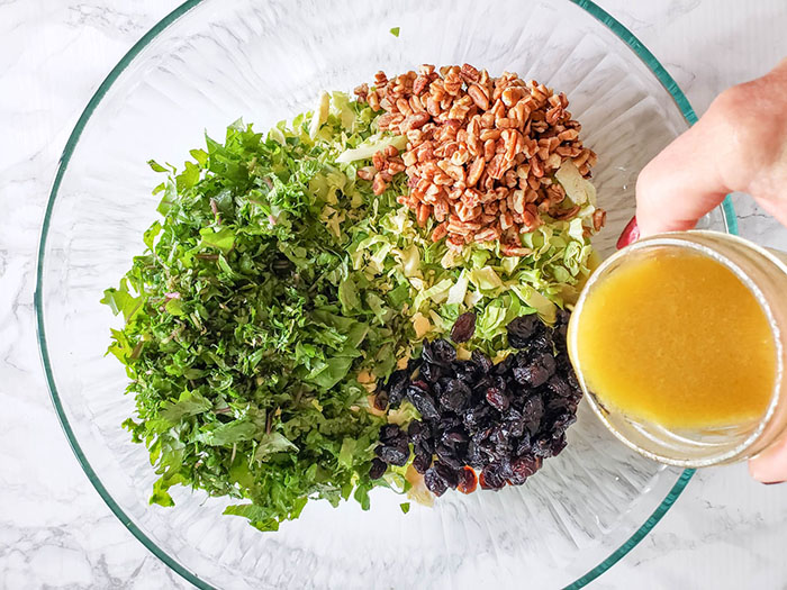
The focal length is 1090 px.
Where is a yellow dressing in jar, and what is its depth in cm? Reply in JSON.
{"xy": [676, 342], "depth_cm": 34.3}
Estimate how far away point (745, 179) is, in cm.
34.3
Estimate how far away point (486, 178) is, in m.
0.40
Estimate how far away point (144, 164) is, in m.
0.45
